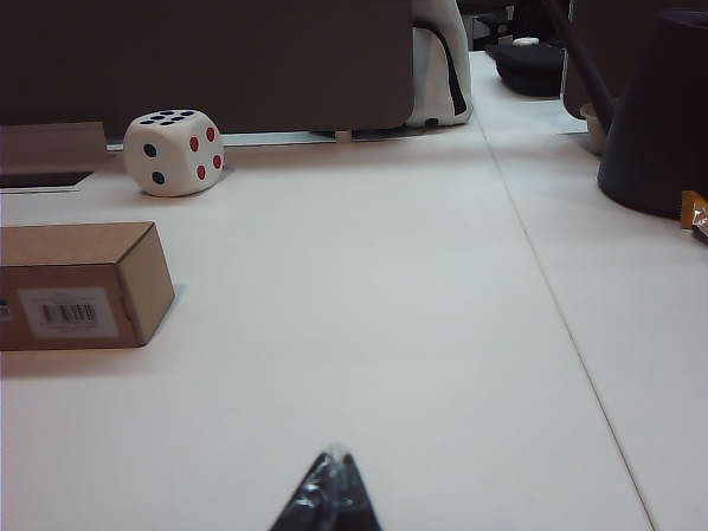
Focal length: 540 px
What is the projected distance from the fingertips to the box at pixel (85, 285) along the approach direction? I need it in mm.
Approximately 223 mm.
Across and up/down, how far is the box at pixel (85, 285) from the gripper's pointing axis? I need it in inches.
7.6 in to the left, then 5.0 in down.
